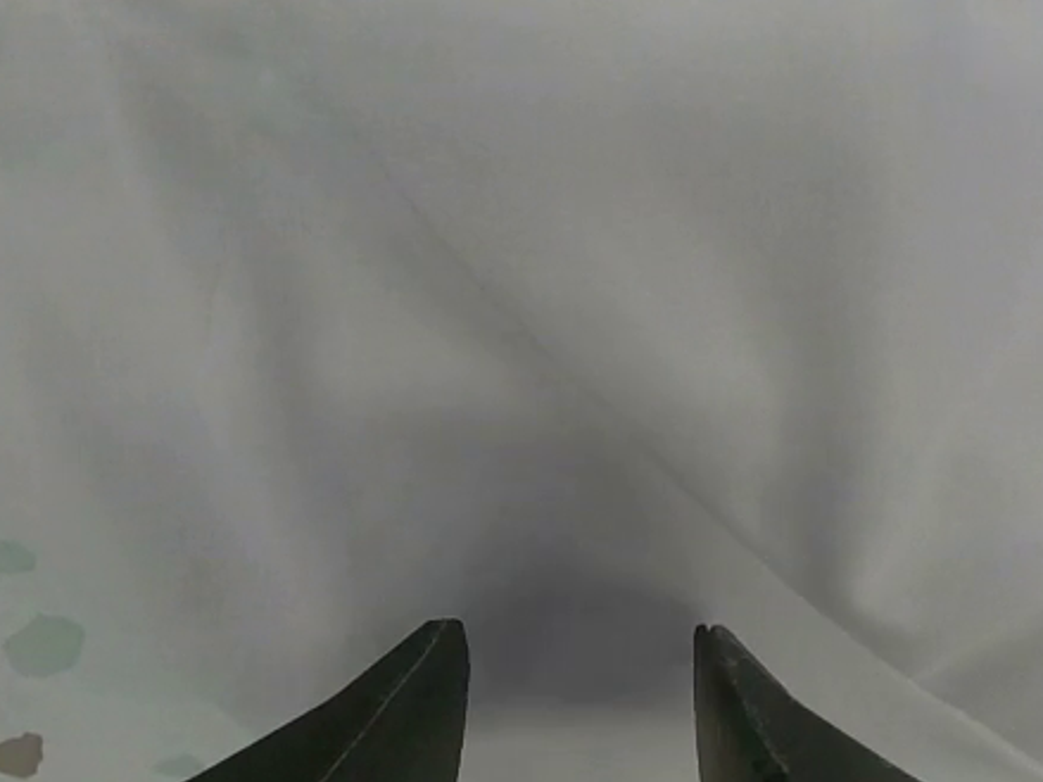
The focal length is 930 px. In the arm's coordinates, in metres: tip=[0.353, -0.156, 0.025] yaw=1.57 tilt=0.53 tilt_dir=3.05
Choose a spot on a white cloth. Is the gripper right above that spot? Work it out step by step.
White cloth: at (868, 291)
Where the gripper would land: (575, 605)
Error right in the image ≈ 0.047 m
Error up in the image ≈ 0.054 m
Image right, in the arm's axes = (cos(yaw), sin(yaw)) = (cos(1.57), sin(1.57)) = (0.001, 1.000)
Image up, in the arm's axes = (-sin(yaw), cos(yaw)) = (-1.000, 0.001)
Move = error right · image right + error up · image up = 0.047 · (0.001, 1.000) + 0.054 · (-1.000, 0.001) = (-0.054, 0.047) m
Target = tip + move = (0.353, -0.156) + (-0.054, 0.047) = (0.299, -0.109) m
Length of the move = √((-0.054)² + 0.047²) = 0.072 m
Lined up (within 0.02 m)? 0.072 ≥ 0.02, so no
